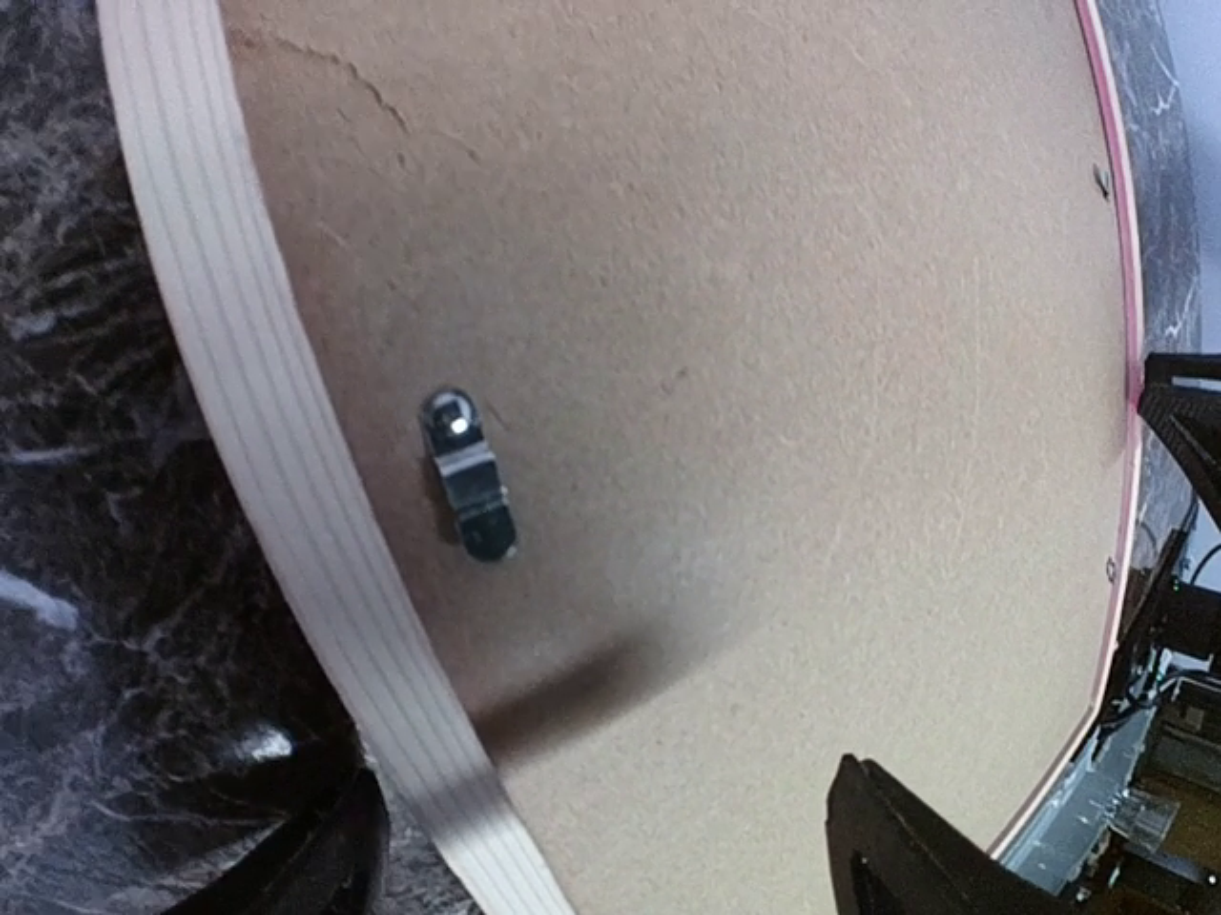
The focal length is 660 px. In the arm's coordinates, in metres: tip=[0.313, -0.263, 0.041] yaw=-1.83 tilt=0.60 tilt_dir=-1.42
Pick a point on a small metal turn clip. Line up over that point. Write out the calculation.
Small metal turn clip: pixel (464, 458)
Going straight down, the gripper lands at: (547, 743)
Error right in the image ≈ -0.010 m
Error up in the image ≈ 0.053 m
Image right, in the arm's axes = (cos(yaw), sin(yaw)) = (cos(-1.83), sin(-1.83)) = (-0.256, -0.967)
Image up, in the arm's axes = (-sin(yaw), cos(yaw)) = (0.967, -0.256)
Move = error right · image right + error up · image up = -0.010 · (-0.256, -0.967) + 0.053 · (0.967, -0.256) = (0.054, -0.004) m
Target = tip + move = (0.313, -0.263) + (0.054, -0.004) = (0.367, -0.267) m
Length of the move = √(0.054² + (-0.004)²) = 0.054 m
Lined up before the move (within 0.02 m)? 0.054 ≥ 0.02, so no
